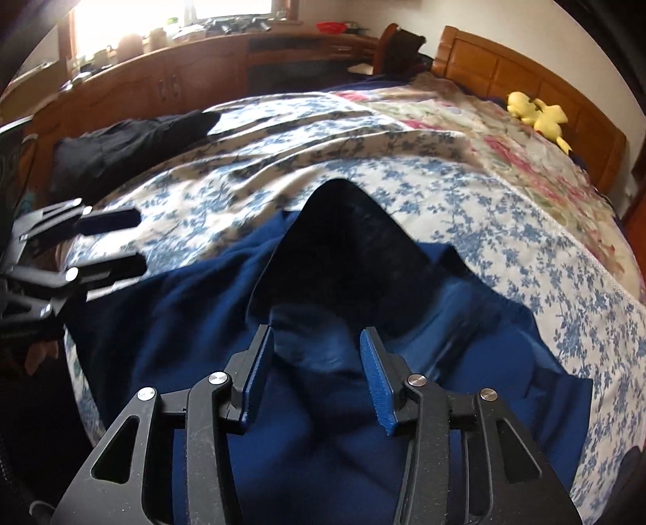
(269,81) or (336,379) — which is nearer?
(336,379)

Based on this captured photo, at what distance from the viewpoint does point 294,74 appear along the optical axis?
1053 millimetres

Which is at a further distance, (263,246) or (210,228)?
(210,228)

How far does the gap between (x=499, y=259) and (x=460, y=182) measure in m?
0.184

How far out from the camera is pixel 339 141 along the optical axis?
38.1 cm

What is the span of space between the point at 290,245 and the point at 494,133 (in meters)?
1.085

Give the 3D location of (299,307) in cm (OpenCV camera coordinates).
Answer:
(-1.2, 2.9, 18.1)

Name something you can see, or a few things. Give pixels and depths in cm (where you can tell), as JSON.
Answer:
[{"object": "bed", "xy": [504, 226], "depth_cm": 32.7}, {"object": "plush toy", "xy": [537, 113]}, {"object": "garment", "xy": [307, 283], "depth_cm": 18.8}, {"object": "headboard", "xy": [525, 81]}]

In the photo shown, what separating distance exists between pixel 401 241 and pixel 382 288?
0.043 metres

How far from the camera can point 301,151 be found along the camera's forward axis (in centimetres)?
36.2

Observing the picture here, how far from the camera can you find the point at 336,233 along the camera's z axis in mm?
200

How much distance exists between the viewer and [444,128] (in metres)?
0.600

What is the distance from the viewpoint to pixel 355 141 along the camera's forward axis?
1.285ft

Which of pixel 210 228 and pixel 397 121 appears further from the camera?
pixel 397 121

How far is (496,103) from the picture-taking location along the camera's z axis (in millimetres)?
901

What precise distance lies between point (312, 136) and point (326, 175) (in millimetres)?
142

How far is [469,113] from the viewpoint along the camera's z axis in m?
0.808

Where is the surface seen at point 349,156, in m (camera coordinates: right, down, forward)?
(0.058, -0.191, 0.393)
